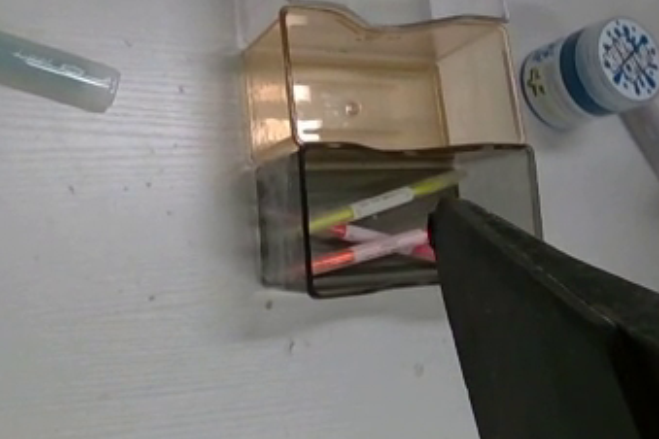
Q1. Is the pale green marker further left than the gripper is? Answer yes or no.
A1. Yes

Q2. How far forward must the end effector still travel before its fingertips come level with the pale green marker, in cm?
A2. 20.5 cm

